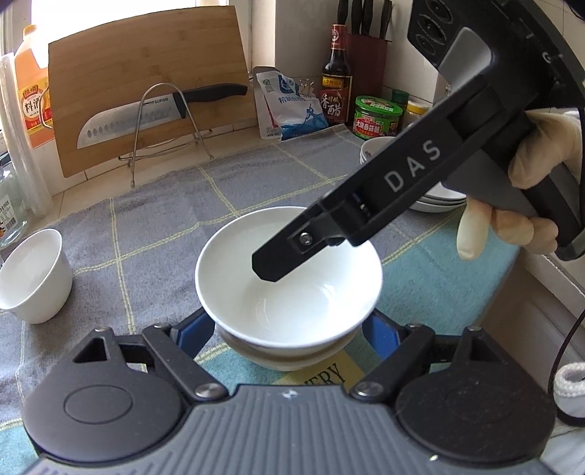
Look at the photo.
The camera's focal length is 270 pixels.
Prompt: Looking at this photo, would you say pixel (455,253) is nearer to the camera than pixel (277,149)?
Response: Yep.

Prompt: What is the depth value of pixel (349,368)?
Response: It's 19.2 centimeters away.

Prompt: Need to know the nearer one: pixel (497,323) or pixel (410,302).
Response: Going with pixel (410,302).

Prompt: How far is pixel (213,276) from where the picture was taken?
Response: 15.9 centimeters, roughly.

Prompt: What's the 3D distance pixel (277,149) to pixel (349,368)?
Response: It comes to 38.9 centimeters.

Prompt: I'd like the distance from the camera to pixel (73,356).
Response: About 6.2 centimeters.

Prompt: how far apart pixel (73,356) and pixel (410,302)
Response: approx 25.5 centimeters

